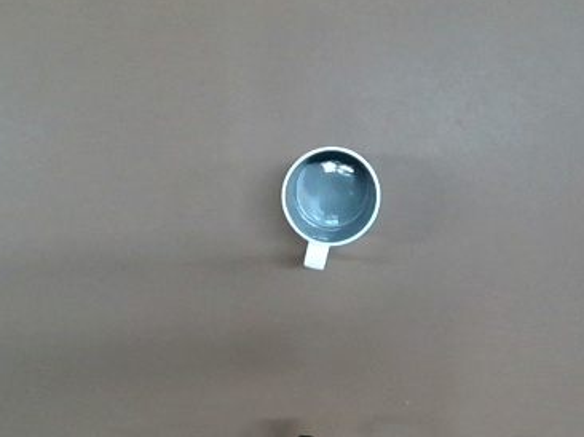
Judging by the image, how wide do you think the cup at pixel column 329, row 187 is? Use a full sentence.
The cup at pixel column 329, row 187 is roughly 8.7 centimeters across.
